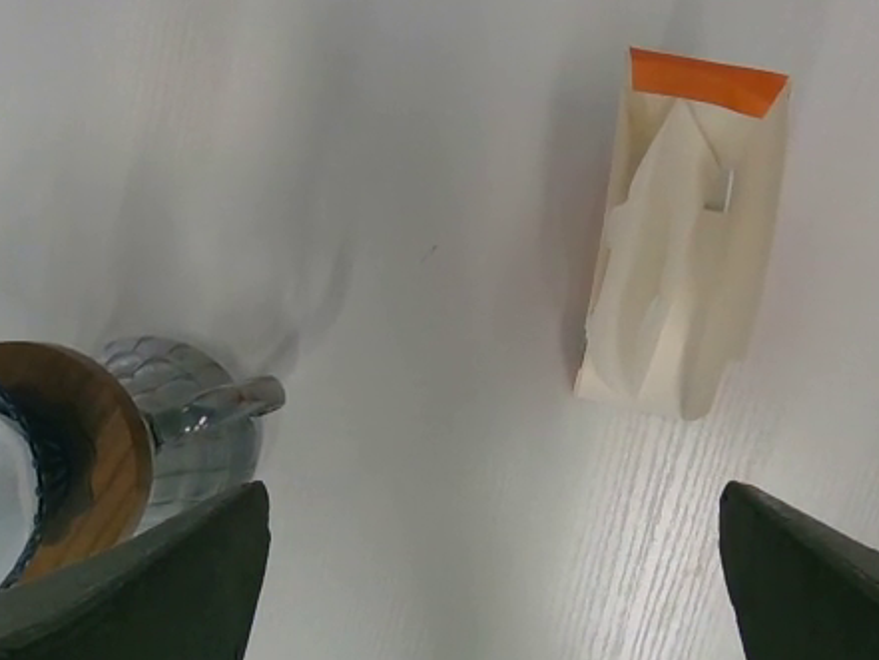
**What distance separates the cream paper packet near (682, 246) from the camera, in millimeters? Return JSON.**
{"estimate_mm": 309}

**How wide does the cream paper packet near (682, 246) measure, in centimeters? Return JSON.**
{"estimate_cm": 5.8}

